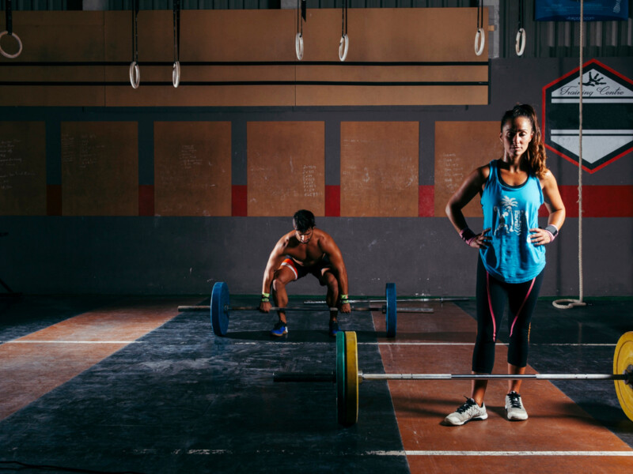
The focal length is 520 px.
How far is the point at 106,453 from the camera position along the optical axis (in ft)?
6.37

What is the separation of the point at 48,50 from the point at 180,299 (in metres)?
3.17

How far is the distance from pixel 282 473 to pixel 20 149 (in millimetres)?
5588

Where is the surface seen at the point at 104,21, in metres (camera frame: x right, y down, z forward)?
(-2.37, -2.42, 5.86)

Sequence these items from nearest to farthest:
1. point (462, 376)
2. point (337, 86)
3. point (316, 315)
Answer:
1. point (462, 376)
2. point (316, 315)
3. point (337, 86)

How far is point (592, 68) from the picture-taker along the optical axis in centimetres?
558

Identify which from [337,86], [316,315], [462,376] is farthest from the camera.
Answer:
[337,86]

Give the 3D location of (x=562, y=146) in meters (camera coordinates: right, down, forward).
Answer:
(2.72, -1.00, 5.64)

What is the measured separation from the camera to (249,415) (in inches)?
91.3

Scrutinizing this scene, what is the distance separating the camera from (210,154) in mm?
5856

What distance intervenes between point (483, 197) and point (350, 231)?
3.67 meters

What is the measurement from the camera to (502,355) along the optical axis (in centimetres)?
342

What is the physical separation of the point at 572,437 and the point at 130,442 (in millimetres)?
1764

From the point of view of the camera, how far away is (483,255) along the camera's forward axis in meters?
2.12

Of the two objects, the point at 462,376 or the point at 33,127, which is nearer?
the point at 462,376

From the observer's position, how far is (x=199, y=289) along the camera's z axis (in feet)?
19.5

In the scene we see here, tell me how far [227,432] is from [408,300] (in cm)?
206

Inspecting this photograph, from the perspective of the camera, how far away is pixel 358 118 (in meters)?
5.75

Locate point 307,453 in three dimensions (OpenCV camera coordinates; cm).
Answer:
(-3, 81, 193)

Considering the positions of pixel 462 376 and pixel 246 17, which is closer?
pixel 462 376

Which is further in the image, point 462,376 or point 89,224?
point 89,224

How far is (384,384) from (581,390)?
1018 mm

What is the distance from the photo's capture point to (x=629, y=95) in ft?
18.3
